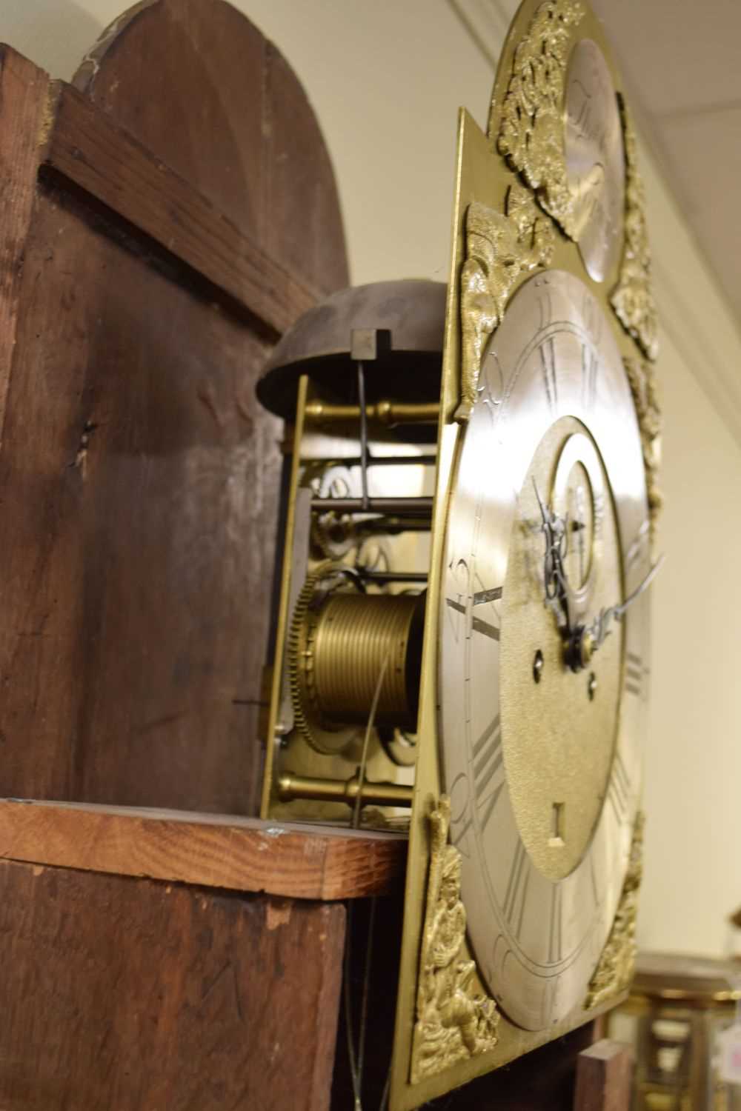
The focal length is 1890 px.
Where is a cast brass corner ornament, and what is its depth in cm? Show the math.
Location: (447, 968)
Edges: (441, 795), (450, 1066)
Size in the image = sqrt((450 - 441)^2 + (1066 - 795)^2) = 271 px
Actual size ≈ 8.8 cm
Distance from the camera = focal length * actual size / size in the image = 1890 * 8.8 / 271 = 61.4 cm
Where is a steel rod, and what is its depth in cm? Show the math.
Location: (362, 433)
Edges: (359, 359), (364, 508)
Size in the image = sqrt((364 - 359)^2 + (508 - 359)^2) = 149 px
Actual size ≈ 5.7 cm
Distance from the camera = focal length * actual size / size in the image = 1890 * 5.7 / 149 = 72.3 cm
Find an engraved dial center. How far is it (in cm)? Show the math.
Location: (560, 698)
Edges: (553, 878), (567, 418)
Size in the image = sqrt((567 - 553)^2 + (878 - 418)^2) = 460 px
Actual size ≈ 17.7 cm
Distance from the camera = focal length * actual size / size in the image = 1890 * 17.7 / 460 = 72.7 cm
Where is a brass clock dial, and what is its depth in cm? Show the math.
Location: (516, 655)
Edges: (533, 1026), (550, 271)
Size in the image = sqrt((550 - 533)^2 + (1026 - 271)^2) = 755 px
Actual size ≈ 28.1 cm
Distance from the camera = focal length * actual size / size in the image = 1890 * 28.1 / 755 = 70.3 cm
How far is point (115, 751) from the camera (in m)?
0.724
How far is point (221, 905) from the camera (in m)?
0.593
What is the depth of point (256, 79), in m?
0.833
